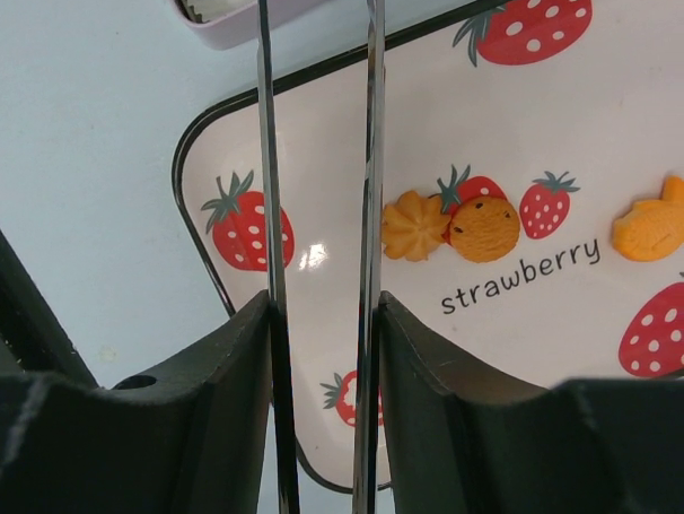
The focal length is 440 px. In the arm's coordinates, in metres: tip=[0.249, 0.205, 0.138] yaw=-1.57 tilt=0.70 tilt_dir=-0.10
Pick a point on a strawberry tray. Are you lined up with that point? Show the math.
Strawberry tray: pixel (503, 121)
Where the gripper would land if lowered vertically: (309, 237)
Error right in the image ≈ 0.115 m
Error up in the image ≈ 0.068 m
Image right, in the arm's axes = (cos(yaw), sin(yaw)) = (cos(-1.57), sin(-1.57)) = (0.001, -1.000)
Image up, in the arm's axes = (-sin(yaw), cos(yaw)) = (1.000, 0.001)
Move = error right · image right + error up · image up = 0.115 · (0.001, -1.000) + 0.068 · (1.000, 0.001) = (0.068, -0.115) m
Goal = tip + move = (0.249, 0.205) + (0.068, -0.115) = (0.317, 0.090) m
Distance to move = √(0.068² + (-0.115)²) = 0.134 m
Lined up (within 0.02 m)? 0.134 ≥ 0.02, so no
